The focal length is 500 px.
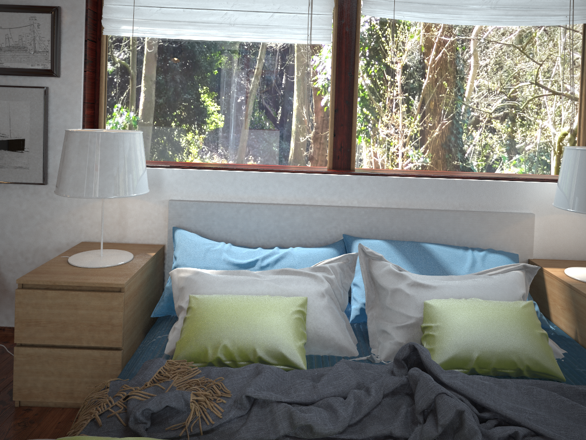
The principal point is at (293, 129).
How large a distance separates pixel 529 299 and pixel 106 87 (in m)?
2.35

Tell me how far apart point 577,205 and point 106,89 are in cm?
238

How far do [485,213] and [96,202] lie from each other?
200cm

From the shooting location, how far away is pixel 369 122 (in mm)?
2716

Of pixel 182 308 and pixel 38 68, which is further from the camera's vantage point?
pixel 38 68

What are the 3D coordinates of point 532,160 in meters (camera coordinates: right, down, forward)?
(1.30, 0.17, 2.72)

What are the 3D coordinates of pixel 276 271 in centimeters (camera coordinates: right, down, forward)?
(-7, 61, 213)

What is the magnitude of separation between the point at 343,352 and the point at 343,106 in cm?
127

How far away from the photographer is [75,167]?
2099 mm

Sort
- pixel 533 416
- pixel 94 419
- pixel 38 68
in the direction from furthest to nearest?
pixel 38 68, pixel 94 419, pixel 533 416

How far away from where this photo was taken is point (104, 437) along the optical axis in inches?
48.8

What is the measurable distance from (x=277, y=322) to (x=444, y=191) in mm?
1215

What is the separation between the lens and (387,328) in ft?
6.32

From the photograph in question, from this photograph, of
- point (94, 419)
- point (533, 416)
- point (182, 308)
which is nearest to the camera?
point (533, 416)

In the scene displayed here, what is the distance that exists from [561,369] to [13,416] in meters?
2.08

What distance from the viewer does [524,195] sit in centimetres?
258

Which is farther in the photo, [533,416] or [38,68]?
[38,68]

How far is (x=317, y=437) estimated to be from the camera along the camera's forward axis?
126cm

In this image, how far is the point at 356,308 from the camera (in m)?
2.21

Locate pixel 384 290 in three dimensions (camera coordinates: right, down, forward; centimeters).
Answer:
(37, 66, 204)

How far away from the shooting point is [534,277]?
2475mm

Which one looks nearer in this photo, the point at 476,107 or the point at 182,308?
the point at 182,308

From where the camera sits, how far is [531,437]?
48.1 inches
